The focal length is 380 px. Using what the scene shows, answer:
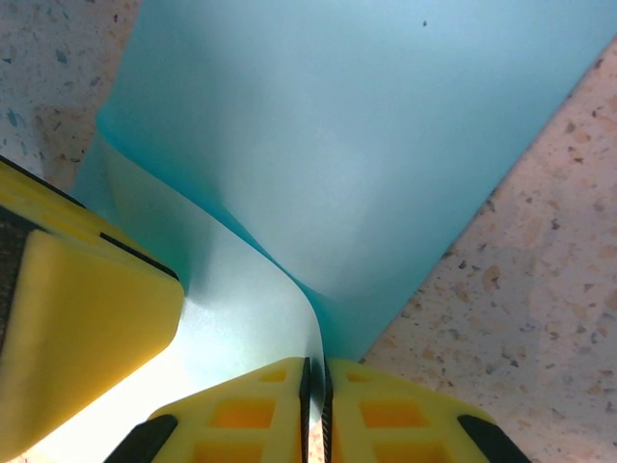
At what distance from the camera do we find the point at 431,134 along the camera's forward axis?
8.0cm

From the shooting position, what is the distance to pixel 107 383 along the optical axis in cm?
6.9

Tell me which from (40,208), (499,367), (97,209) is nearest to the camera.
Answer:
(40,208)

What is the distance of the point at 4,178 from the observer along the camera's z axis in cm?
7.2

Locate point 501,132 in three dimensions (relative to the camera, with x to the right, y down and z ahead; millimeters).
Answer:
(39, -21, 76)

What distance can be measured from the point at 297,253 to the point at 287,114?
0.109 feet

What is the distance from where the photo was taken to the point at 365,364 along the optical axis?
95mm

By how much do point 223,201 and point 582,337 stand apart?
0.088 metres

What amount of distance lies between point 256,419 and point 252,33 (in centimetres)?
8.3

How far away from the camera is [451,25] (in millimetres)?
75

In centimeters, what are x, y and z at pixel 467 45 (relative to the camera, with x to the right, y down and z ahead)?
(3.2, -3.8, 7.5)

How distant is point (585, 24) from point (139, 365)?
0.356 ft

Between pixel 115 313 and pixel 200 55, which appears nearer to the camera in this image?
pixel 115 313

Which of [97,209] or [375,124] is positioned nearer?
[375,124]

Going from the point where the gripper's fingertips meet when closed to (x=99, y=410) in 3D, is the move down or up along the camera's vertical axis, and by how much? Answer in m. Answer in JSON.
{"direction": "down", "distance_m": 0.024}

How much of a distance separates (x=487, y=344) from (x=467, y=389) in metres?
0.012

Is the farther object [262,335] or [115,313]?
[262,335]

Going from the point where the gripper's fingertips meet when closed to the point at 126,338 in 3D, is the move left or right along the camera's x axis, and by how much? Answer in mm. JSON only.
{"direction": "left", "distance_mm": 36}

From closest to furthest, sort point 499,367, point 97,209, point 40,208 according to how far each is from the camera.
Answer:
point 40,208 → point 499,367 → point 97,209

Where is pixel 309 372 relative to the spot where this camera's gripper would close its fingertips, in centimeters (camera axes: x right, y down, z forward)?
(-0.1, -0.1, 0.0)

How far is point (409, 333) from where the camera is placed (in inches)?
3.55

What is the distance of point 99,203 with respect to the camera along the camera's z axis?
0.108 meters

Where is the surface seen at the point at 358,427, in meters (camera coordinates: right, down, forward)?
(0.008, 0.030, 0.059)

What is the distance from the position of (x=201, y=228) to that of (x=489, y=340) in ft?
0.244

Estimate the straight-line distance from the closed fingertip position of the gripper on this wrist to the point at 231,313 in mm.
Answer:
27

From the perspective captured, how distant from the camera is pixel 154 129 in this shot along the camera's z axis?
0.099 metres

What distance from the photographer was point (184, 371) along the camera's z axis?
0.354ft
